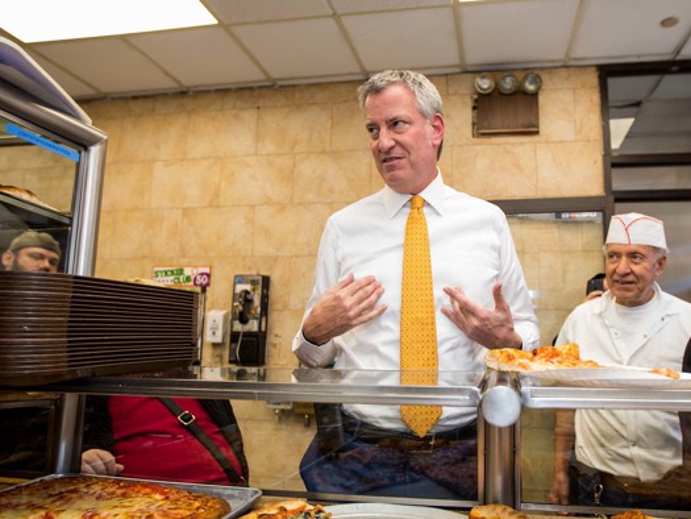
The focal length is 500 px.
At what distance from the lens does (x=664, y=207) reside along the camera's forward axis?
3.77 meters

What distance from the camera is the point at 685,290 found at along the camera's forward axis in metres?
3.68

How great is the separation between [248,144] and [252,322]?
1.59 m

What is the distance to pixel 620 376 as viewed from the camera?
2.70 feet

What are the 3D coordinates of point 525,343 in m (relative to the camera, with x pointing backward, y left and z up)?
(-1.60, -0.61, -0.28)

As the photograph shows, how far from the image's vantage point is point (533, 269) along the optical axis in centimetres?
381

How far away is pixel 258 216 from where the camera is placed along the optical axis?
4.56 m

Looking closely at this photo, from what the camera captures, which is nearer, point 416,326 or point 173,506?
point 173,506

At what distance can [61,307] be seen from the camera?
0.96 m

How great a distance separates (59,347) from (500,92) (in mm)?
3846

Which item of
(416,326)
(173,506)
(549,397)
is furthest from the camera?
(416,326)

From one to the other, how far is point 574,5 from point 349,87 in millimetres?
1966

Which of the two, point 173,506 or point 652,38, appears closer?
point 173,506

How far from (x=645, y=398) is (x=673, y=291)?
12.0 ft

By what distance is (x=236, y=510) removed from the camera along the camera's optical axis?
1072 millimetres

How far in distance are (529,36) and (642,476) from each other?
3.39 meters

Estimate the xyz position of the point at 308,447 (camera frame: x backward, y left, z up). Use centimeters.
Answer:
(-120, 8, -44)

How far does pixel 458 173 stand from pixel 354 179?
34.9 inches

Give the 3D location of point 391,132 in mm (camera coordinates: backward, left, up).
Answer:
(-1668, -161, 424)

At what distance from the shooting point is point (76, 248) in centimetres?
141

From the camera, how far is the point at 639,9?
10.2 ft

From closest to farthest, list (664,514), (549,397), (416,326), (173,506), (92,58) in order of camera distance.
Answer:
(549,397) < (664,514) < (173,506) < (416,326) < (92,58)

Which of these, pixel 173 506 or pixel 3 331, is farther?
pixel 173 506
